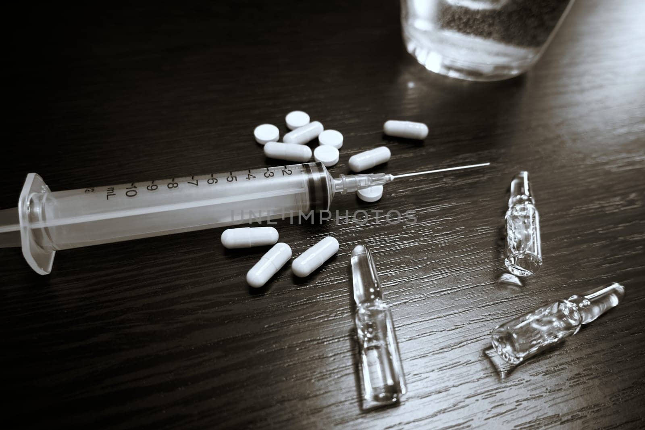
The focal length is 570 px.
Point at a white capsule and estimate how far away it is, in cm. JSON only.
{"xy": [249, 237], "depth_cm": 16.1}
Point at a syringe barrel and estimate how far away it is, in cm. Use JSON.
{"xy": [176, 204], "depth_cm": 16.4}
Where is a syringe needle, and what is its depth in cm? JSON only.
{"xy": [442, 170], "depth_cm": 19.1}
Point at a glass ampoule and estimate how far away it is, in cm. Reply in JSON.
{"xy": [375, 336], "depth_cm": 14.3}
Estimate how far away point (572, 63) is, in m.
0.247
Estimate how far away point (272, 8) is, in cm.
26.7
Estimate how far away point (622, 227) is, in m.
0.179
